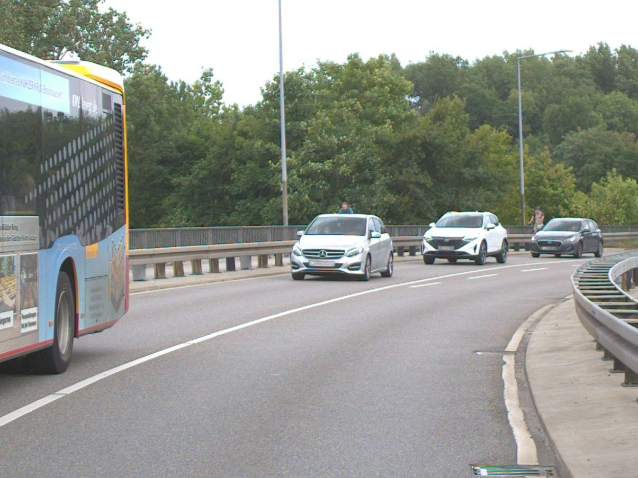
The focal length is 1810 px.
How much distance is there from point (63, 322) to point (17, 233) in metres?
1.79

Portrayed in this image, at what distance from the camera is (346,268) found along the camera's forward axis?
41452mm

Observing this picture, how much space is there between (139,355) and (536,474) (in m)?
9.08

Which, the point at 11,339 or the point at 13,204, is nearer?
the point at 11,339

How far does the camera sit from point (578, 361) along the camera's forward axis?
18.4 meters

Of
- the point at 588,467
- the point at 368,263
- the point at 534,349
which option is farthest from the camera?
the point at 368,263

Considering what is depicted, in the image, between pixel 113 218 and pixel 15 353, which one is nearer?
pixel 15 353

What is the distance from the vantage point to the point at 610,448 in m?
11.5

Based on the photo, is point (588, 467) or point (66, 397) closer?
point (588, 467)

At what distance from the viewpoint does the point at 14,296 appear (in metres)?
14.4

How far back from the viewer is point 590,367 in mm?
17420

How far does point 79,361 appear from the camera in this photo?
17081 mm

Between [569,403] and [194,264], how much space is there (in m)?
25.9

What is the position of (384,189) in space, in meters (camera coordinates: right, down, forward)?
(2.86, -2.17, 78.95)

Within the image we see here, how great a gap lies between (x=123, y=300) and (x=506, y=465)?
8.27 meters

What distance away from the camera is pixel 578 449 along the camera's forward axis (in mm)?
11653

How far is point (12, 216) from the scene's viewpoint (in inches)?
655

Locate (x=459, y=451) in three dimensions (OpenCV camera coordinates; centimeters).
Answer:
(93, 140, 1199)

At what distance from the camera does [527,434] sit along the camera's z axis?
1263 centimetres

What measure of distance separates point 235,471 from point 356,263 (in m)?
30.8

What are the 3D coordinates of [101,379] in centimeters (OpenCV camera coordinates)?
(-198, 127, 1648)

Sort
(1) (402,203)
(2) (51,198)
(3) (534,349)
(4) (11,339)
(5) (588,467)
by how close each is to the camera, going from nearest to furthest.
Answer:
(5) (588,467) → (4) (11,339) → (2) (51,198) → (3) (534,349) → (1) (402,203)

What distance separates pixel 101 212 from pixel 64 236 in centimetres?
232
